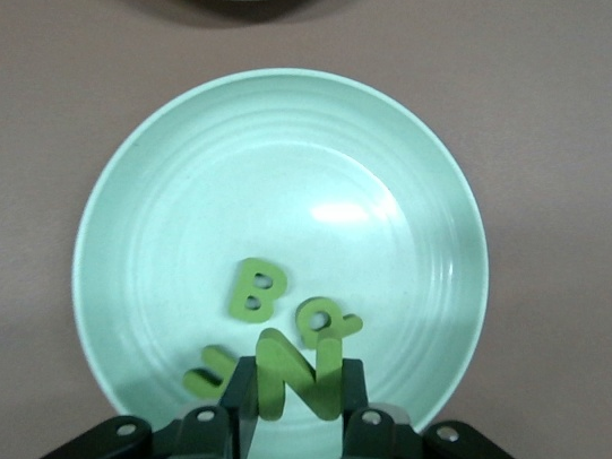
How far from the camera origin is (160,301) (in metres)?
0.22

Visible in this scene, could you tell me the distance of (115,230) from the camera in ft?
0.68

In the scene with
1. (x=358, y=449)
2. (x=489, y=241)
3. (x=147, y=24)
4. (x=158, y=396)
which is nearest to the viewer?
(x=358, y=449)

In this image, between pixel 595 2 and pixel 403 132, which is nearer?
pixel 403 132

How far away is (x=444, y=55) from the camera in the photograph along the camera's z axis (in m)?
0.26

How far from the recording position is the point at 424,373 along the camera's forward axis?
0.759 ft

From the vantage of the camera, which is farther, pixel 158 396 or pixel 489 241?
pixel 489 241

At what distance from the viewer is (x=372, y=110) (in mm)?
231

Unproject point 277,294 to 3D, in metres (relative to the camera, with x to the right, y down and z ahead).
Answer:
(-0.014, 0.033, 0.225)

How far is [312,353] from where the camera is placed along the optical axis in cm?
23.1

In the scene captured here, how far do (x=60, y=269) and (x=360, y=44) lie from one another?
0.655 ft

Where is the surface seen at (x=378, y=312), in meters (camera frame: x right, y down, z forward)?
(0.040, 0.046, 0.239)

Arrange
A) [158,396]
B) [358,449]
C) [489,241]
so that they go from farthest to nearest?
[489,241] → [158,396] → [358,449]

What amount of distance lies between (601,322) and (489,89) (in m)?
0.16

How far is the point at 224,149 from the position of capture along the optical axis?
22.7cm

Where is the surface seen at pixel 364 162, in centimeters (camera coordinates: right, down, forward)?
(3.2, -3.7, 24.0)

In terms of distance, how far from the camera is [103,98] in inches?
8.94

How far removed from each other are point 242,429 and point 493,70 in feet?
0.81

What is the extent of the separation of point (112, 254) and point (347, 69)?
159mm

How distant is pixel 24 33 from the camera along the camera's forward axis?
0.729 feet

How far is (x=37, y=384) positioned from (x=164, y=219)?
10.0 centimetres

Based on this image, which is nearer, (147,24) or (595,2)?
(147,24)

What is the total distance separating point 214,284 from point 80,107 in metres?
0.11
